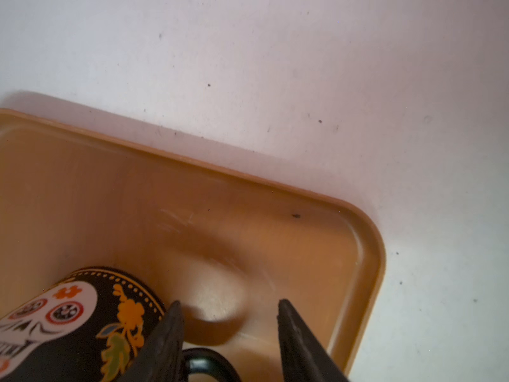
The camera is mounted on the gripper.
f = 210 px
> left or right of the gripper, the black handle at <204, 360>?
The side of the gripper that the black handle at <204, 360> is on is the left.
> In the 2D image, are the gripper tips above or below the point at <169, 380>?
In the 2D image, the gripper tips are above the point at <169, 380>.
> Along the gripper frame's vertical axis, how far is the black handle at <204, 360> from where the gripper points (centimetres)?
Relative to where the jaws point in the wrist view, the black handle at <204, 360> is 5.9 centimeters down.
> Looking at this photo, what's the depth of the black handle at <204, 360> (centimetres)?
The scene depth at the black handle at <204, 360> is 13.1 centimeters.
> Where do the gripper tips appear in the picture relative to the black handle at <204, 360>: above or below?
The gripper tips appear above the black handle at <204, 360> in the picture.
